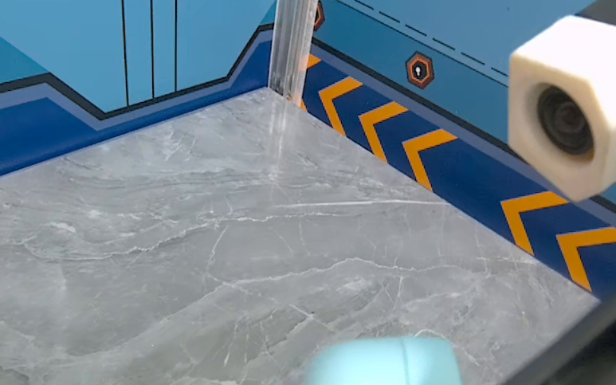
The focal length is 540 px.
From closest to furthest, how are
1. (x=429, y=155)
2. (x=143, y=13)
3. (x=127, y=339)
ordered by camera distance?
(x=127, y=339)
(x=143, y=13)
(x=429, y=155)

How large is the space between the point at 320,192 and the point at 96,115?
282 mm

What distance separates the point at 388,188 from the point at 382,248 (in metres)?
0.114

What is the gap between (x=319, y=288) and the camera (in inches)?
20.97

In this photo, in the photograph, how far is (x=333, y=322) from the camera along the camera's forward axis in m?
0.501

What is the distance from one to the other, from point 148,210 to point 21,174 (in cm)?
13.6

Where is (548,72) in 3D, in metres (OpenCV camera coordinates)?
(0.059, -0.027, 0.125)

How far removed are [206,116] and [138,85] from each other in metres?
0.093

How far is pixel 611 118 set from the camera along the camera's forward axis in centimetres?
11.5

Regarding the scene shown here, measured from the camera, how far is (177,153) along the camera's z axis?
669mm

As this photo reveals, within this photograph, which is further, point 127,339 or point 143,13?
point 143,13

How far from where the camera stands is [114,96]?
0.684m

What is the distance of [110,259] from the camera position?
0.522 metres

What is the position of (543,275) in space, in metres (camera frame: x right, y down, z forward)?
(0.278, 0.091, 0.601)

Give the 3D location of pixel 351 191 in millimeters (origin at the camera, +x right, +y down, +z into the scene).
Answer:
(56, 0, 665)

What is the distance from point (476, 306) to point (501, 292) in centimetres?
4.3

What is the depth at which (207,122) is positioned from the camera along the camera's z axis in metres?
0.736

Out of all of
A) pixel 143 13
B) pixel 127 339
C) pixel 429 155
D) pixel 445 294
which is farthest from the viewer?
pixel 429 155

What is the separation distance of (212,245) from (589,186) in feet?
1.503

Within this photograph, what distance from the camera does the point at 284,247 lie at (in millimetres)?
572

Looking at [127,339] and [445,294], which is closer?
[127,339]

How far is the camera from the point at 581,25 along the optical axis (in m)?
0.124
